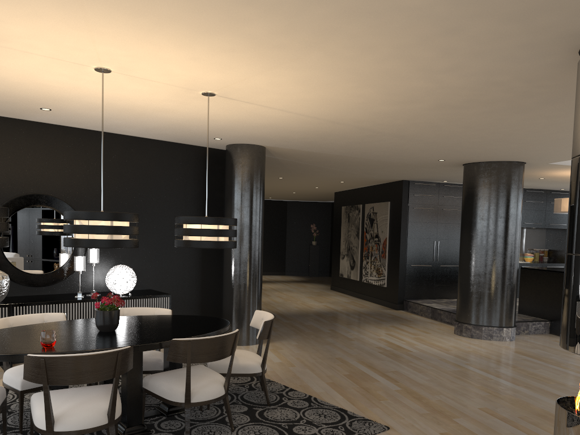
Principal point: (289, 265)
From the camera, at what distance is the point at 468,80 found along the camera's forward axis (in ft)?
12.2

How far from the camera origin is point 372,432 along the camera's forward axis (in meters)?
3.93

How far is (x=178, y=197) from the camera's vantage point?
6.80 m

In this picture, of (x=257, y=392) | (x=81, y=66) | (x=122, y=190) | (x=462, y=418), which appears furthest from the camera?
(x=122, y=190)

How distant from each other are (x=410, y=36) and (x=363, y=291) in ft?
31.1

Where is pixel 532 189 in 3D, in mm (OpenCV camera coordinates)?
(5499, -1725, 11355)

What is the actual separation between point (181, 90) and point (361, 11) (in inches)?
81.1

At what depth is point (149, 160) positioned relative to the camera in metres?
6.50

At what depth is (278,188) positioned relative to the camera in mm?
13419

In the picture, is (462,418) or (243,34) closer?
(243,34)

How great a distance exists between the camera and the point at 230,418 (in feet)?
12.7

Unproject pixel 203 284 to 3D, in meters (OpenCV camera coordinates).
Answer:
(-1.23, 0.27, 7.14)

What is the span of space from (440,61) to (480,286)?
16.7ft

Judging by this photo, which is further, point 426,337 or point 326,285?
point 326,285

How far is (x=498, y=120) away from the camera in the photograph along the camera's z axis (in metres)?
4.97

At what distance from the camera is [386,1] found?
250 centimetres

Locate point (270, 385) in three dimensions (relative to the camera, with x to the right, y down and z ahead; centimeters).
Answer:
(-20, 122, 506)

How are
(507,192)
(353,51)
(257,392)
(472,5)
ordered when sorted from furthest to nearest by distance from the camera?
(507,192), (257,392), (353,51), (472,5)

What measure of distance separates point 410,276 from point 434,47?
783cm

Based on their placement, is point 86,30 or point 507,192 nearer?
point 86,30

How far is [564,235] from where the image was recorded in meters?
11.9

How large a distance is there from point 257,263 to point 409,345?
249 centimetres

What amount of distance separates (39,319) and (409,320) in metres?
6.71
